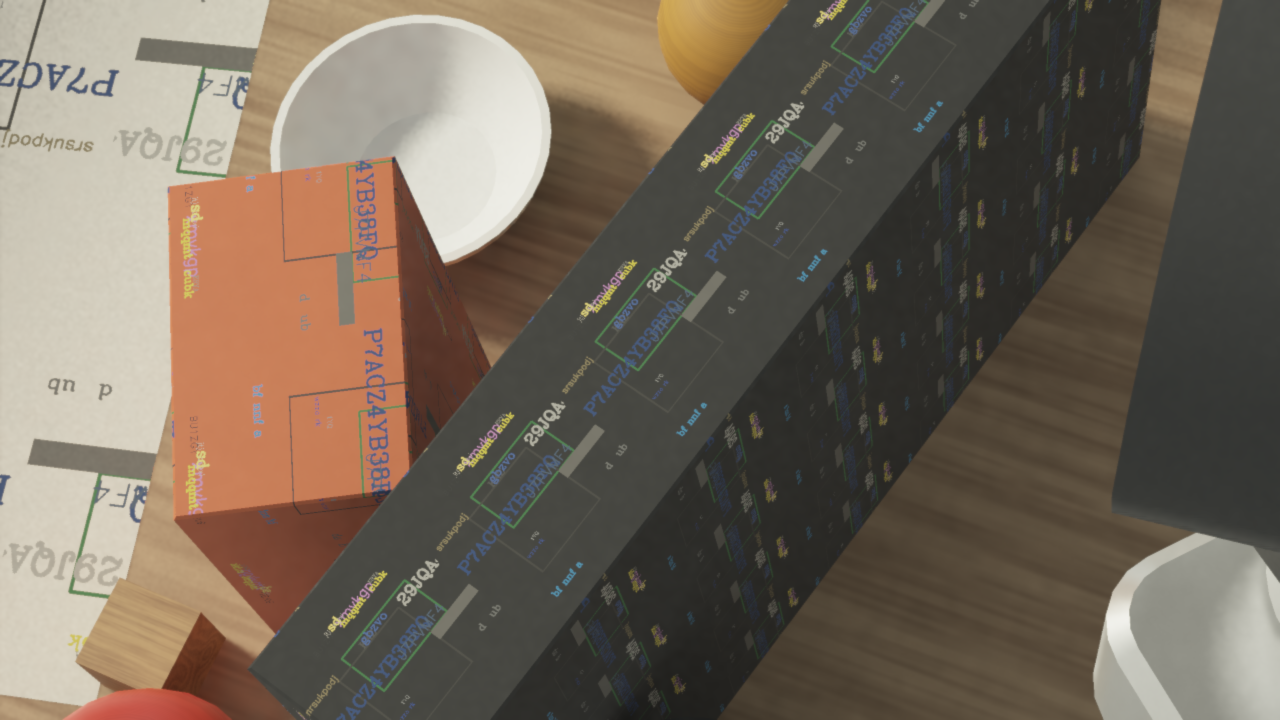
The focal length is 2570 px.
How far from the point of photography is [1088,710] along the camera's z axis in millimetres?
787

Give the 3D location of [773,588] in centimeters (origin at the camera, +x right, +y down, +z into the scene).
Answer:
(4.0, 6.8, 76.4)

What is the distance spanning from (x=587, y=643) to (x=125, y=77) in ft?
1.198

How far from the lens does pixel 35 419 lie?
0.865 metres

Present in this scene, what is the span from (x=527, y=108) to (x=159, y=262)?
0.138 m

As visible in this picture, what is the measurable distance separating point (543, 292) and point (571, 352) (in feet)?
0.728

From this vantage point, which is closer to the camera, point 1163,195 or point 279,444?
point 279,444

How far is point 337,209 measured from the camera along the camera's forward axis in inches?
27.20

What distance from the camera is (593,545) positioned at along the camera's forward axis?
24.45 inches

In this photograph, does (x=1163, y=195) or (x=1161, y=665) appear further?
(x=1163, y=195)

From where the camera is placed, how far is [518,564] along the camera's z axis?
0.621 meters

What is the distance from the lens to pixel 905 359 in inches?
29.25

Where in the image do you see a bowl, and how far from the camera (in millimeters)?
[428, 118], 886 millimeters

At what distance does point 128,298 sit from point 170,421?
49mm

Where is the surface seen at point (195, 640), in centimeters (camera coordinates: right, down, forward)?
(-13.9, 8.8, 80.5)

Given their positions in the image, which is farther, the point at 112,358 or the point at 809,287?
the point at 112,358

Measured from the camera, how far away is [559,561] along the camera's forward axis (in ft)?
2.036

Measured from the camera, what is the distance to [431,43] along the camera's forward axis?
2.874ft
